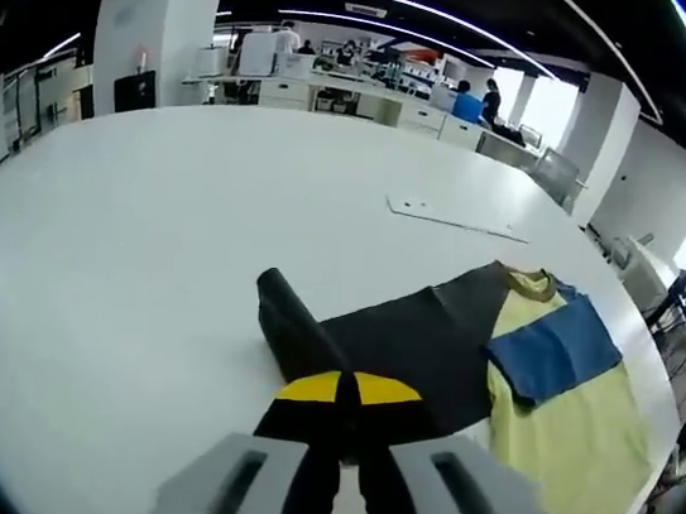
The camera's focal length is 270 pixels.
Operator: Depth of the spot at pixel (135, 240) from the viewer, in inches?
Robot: 10.5 in
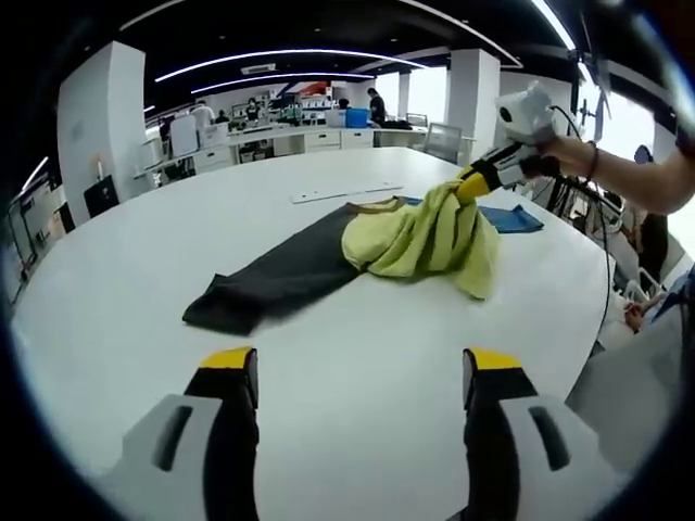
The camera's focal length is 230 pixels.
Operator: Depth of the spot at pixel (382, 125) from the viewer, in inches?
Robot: 102.4 in
